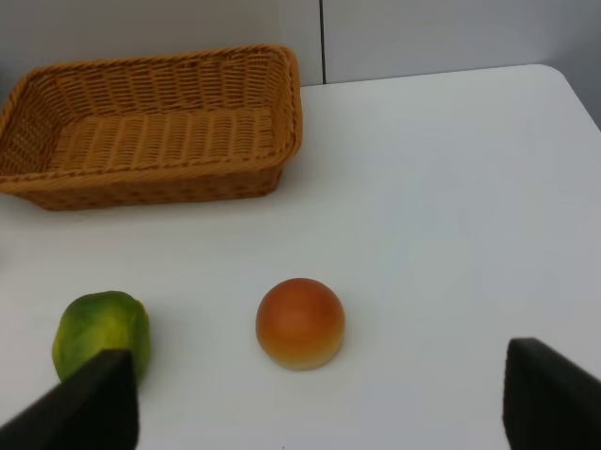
Determine whether the point at 173,434 is positioned farther from the camera than the point at 86,418. (yes/no)
Yes.
Range to the point at 169,377? Report lengths in metres. Round it. Answer in a sentence.
The point at 169,377 lies at roughly 0.42 m from the camera.
0.06 m: is the point at 523,361 farther than that from the camera? (yes/no)
Yes.
Give an estimate of the distance between the point at 381,391 and the point at 169,377. Report lengths in metres. Round it. Answer in a sentence.
distance from the point at 381,391 to the point at 169,377 is roughly 0.16 m
